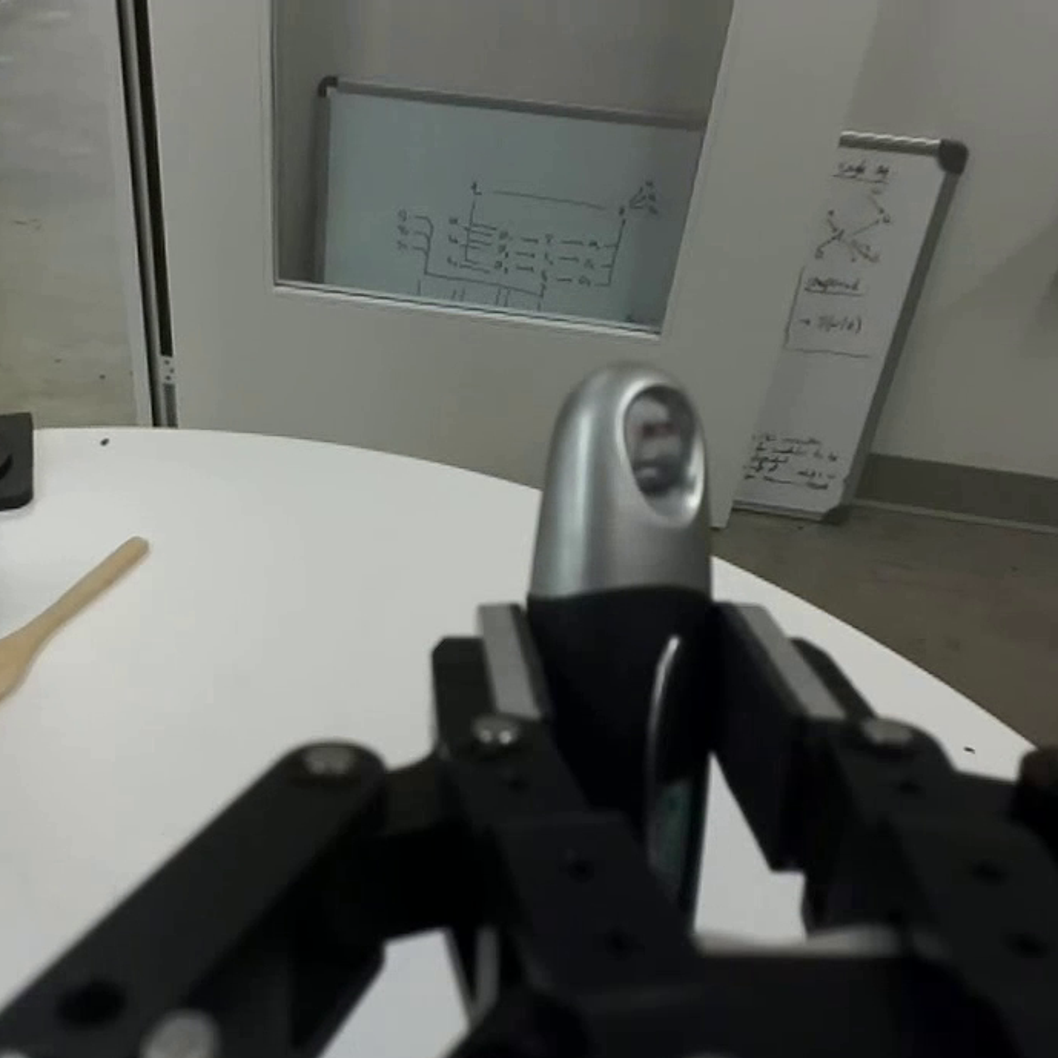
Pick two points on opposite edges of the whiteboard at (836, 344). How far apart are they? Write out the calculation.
True span ≈ 65.6 cm
Opposite edges: (780, 512), (906, 138)
Apparent span = √((906 − 780)² + (512 − 138)²) = 395 px
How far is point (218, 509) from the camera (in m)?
0.596
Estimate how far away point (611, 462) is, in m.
0.167
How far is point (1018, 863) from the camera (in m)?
0.099
